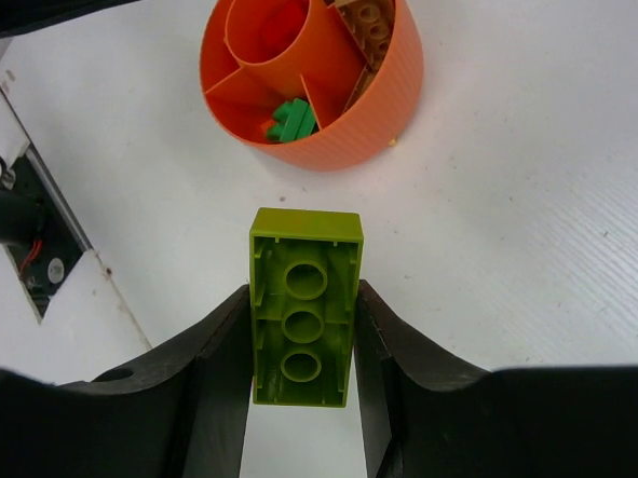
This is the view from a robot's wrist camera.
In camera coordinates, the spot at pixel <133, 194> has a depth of 46.7 centimetres.
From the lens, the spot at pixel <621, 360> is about 25.6 centimetres away.
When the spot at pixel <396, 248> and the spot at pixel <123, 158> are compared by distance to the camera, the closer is the spot at pixel <396, 248>.
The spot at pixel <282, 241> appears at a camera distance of 12.8 centimetres.
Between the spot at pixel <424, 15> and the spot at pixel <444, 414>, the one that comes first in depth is the spot at pixel <444, 414>.
